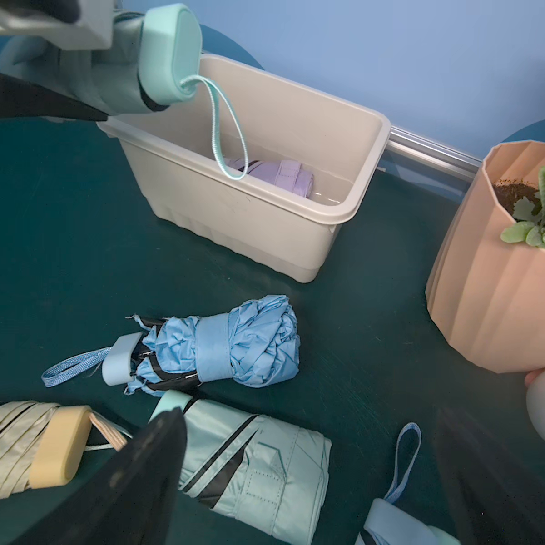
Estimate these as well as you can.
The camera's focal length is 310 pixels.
Gripper-to-mint-green folded umbrella near (162, 56) alignment offset, please.
=> 8.9 centimetres left, then 10.8 centimetres up
Locate the lilac umbrella and estimate the distance from the camera (centimetres).
=> (280, 174), 47.2 centimetres
